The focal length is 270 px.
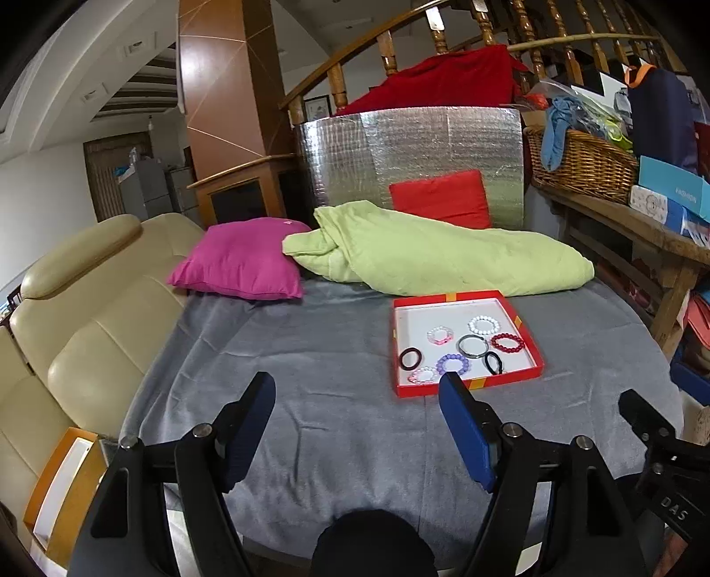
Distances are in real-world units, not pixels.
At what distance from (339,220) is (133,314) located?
24.99 inches

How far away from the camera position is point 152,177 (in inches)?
119.25

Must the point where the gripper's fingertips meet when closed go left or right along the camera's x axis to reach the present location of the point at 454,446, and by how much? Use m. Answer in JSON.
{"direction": "right", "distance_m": 0.144}

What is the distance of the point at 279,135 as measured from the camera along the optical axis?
3.313 feet

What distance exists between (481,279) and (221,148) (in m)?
1.10

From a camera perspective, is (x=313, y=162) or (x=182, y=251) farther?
(x=313, y=162)

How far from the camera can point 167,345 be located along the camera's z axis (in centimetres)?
58.2

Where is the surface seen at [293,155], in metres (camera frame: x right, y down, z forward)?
(-0.277, -0.675, 1.078)

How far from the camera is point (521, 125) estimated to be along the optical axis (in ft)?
2.60

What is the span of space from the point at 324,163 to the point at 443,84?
0.65 m

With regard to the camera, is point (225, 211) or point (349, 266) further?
point (225, 211)

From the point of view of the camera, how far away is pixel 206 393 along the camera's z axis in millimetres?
501

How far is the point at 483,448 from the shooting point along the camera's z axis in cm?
6.8

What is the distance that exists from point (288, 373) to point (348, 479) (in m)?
0.26

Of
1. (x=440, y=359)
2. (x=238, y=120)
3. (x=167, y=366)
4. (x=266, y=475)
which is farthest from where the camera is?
(x=238, y=120)

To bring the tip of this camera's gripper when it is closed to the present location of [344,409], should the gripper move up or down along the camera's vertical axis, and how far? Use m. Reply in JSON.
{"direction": "down", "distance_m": 0.139}

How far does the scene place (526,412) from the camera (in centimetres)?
34.0

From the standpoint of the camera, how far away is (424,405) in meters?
0.41

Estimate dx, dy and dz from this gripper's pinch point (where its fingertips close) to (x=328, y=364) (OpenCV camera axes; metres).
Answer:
(-0.052, 0.085, 0.400)

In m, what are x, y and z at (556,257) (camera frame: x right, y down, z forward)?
(0.532, -0.123, 0.565)

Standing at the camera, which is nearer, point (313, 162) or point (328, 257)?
point (328, 257)

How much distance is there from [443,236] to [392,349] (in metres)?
0.32

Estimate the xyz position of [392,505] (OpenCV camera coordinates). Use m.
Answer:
(0.050, 0.265, 0.286)

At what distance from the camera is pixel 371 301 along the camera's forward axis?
71.4cm

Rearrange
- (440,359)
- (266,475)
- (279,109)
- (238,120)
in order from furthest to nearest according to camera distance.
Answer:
(279,109), (238,120), (440,359), (266,475)

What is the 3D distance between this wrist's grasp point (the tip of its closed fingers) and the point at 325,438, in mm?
310

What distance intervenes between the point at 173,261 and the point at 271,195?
46.5cm
